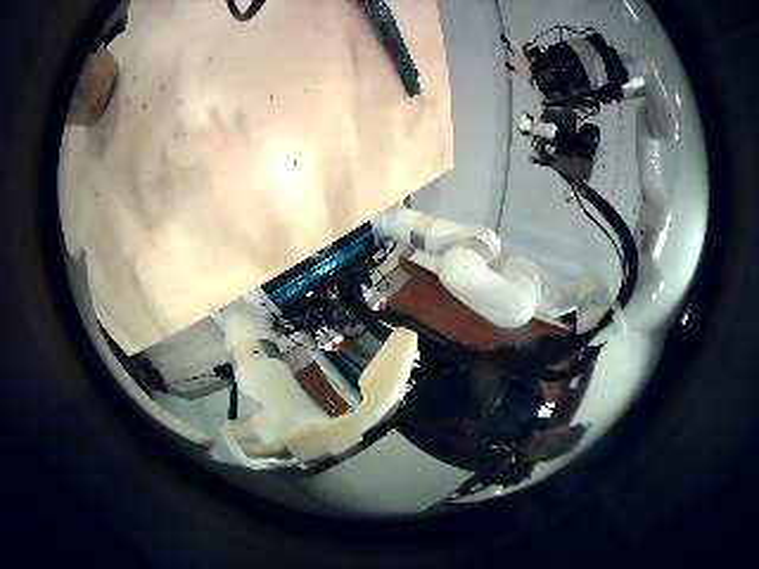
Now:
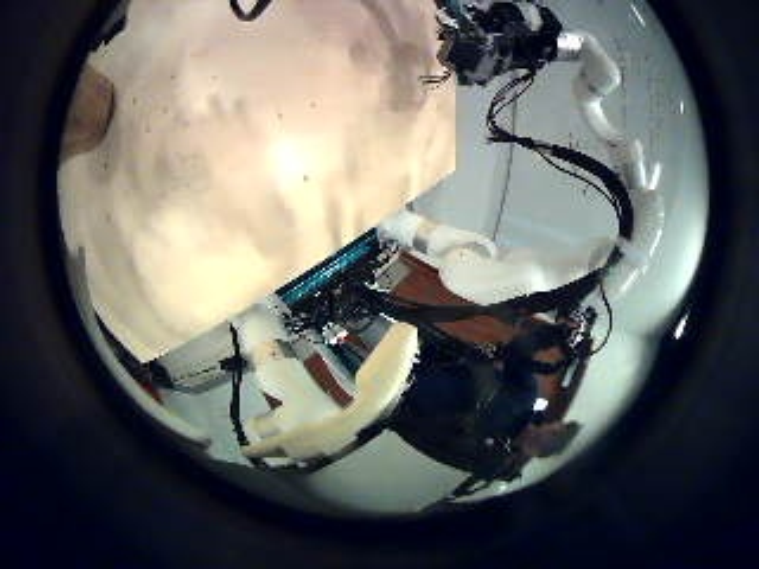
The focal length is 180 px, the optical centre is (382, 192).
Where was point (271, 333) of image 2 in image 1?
[254, 331]
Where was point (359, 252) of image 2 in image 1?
[353, 250]
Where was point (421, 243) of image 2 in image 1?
[418, 238]
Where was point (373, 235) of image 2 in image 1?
[368, 232]
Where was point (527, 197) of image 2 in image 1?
[527, 199]
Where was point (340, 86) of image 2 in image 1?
[334, 82]
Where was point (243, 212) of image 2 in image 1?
[234, 202]
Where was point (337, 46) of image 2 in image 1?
[332, 44]
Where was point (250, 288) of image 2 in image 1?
[239, 282]
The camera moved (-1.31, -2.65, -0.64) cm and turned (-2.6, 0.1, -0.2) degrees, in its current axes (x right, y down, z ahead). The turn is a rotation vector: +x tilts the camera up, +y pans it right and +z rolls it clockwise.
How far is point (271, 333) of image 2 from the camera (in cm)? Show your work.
Same point in image 1: (254, 331)
Lens distortion: too large to triangulate
Depth ≈ 24.1 cm
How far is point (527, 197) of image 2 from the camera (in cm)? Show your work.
Same point in image 1: (527, 199)
Lens distortion: too large to triangulate
Depth ≈ 90.3 cm
